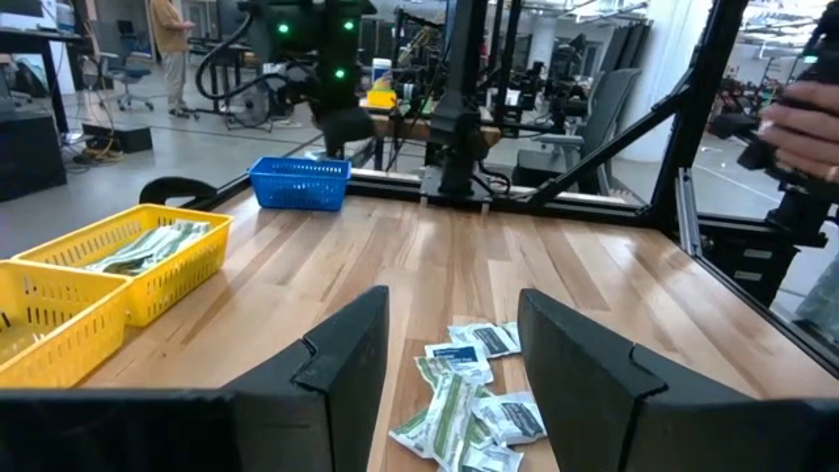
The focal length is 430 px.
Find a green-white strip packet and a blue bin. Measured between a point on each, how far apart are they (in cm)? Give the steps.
Green-white strip packet: at (450, 408), depth ≈ 31.1 cm
Blue bin: at (302, 184), depth ≈ 65.9 cm
Difference across the image ≈ 29.5 cm
Depth difference = 65.9 - 31.1 = 34.8 cm
Straight-line distance = √(difference across the image² + depth difference²) = √(29.5² + 34.8²) = 45.6 cm
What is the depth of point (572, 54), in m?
2.998
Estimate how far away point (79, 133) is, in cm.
334.5
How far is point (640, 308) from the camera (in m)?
0.484
